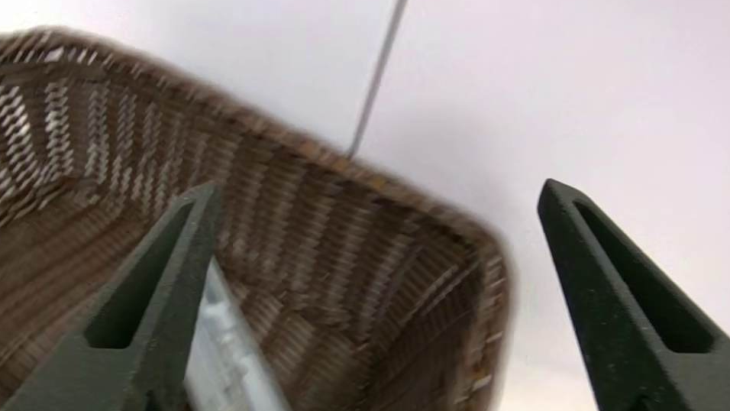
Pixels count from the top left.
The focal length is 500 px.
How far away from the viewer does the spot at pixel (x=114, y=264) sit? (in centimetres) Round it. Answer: approximately 28cm
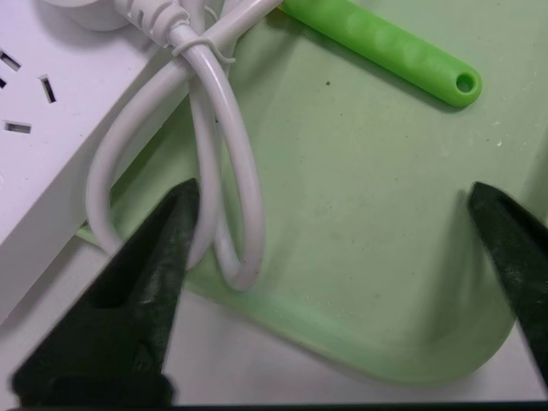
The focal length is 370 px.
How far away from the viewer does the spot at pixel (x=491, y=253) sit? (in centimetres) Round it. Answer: approximately 10cm
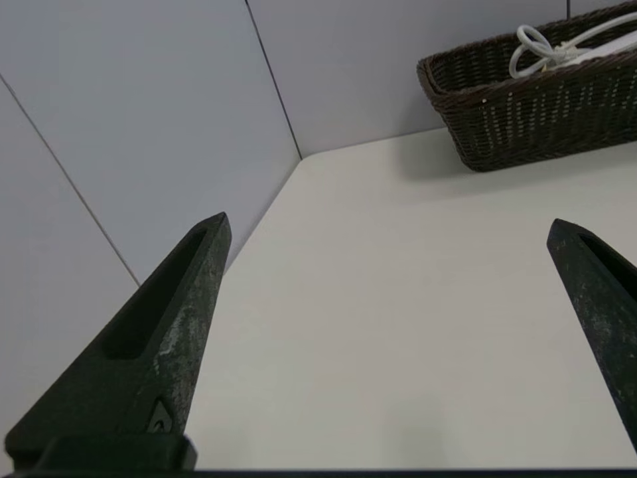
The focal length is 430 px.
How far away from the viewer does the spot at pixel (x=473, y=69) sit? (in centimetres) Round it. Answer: approximately 53cm
